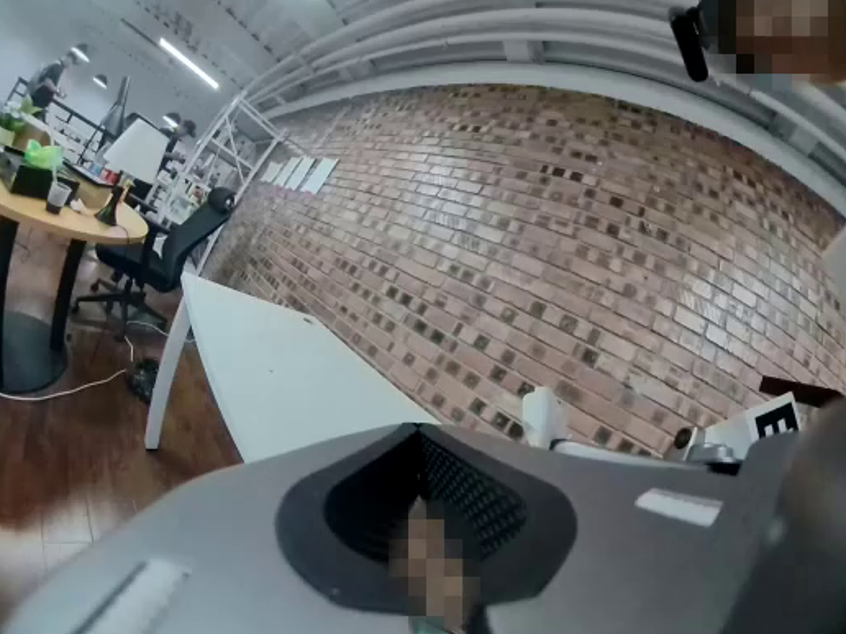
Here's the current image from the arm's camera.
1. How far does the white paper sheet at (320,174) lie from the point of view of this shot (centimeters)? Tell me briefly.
156.8 cm.
